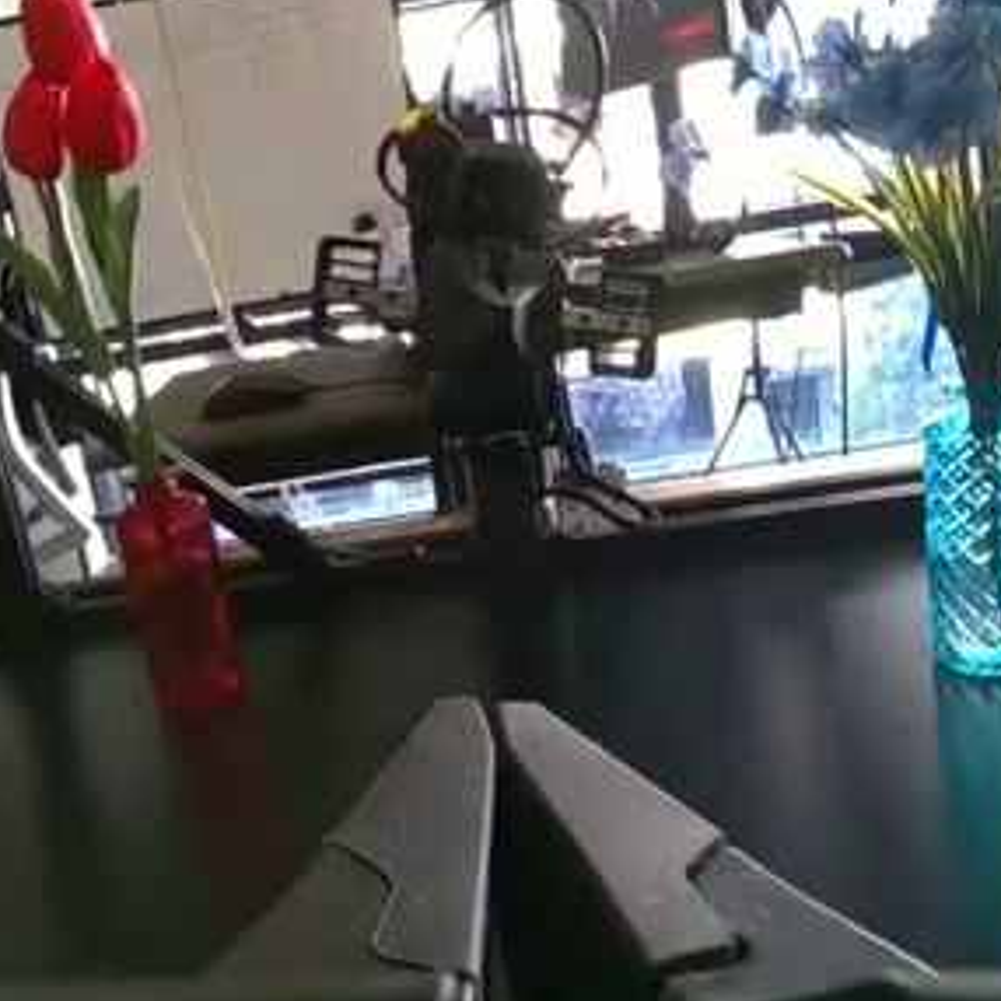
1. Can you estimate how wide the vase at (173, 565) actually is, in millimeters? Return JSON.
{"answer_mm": 52}
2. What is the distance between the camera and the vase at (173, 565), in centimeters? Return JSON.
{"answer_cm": 61.7}
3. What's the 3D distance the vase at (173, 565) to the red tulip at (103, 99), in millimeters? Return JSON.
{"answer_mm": 238}
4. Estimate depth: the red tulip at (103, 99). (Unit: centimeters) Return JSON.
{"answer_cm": 50.1}
